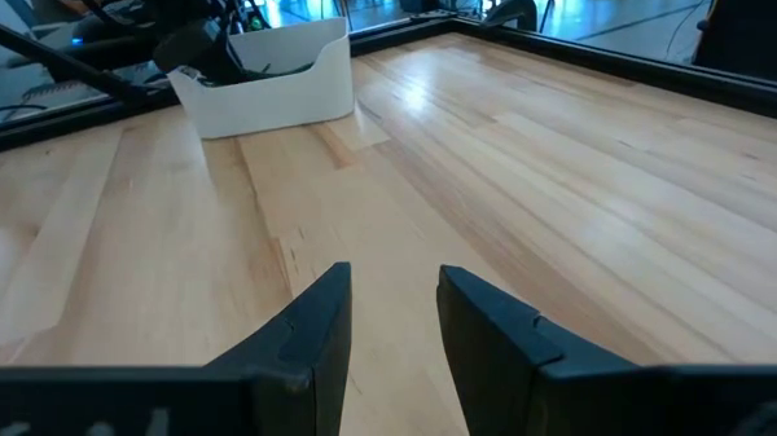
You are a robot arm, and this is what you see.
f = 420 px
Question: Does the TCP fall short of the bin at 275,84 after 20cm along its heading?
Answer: Yes.

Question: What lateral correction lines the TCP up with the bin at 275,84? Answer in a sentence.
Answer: The left/right displacement of the bin at 275,84 relative to the tool tip is 97mm to the left.

